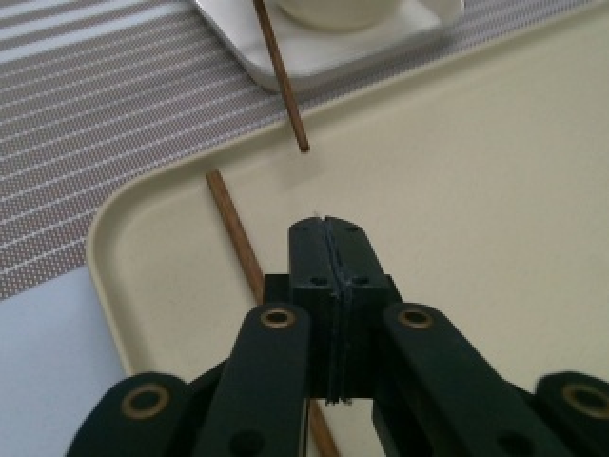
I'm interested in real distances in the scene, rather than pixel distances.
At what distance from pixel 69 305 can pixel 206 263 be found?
56 mm

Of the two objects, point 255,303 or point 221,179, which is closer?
point 255,303

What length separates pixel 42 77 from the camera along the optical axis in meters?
0.224

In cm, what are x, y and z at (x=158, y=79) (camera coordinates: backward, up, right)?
(-22.8, 8.4, -8.2)

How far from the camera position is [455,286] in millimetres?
173

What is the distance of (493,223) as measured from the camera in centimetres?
19.1

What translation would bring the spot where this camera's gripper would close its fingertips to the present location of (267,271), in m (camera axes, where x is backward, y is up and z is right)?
(-0.055, -0.010, -0.018)

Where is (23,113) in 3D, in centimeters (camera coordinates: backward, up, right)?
(-20.8, 6.1, -14.8)

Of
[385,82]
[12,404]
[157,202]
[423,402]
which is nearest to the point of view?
[423,402]

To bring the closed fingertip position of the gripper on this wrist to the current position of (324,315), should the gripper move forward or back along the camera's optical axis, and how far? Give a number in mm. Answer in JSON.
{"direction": "back", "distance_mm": 34}

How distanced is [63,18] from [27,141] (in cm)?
10.7

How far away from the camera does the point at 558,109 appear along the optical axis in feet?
0.770

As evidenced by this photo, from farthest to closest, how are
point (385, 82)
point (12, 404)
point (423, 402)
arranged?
point (385, 82) → point (12, 404) → point (423, 402)

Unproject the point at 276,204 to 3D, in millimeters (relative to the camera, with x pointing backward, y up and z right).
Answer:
(-187, 11, -13)

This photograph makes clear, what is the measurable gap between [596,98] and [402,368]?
0.251 metres

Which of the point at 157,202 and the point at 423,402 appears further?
the point at 157,202

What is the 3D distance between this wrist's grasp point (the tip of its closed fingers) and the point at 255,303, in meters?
0.057

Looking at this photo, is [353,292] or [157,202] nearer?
[353,292]

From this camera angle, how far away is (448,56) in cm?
25.7

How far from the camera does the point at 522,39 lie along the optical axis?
0.255m

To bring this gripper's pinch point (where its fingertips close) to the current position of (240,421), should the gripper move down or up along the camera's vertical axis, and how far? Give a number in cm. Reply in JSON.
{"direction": "down", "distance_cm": 1.7}

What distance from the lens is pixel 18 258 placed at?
0.165 metres

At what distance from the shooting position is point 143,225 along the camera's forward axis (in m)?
0.175

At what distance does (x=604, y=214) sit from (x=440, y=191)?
0.076 metres

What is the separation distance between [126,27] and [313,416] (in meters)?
0.248

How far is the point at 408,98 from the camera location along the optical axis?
0.229m

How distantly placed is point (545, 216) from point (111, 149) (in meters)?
0.209
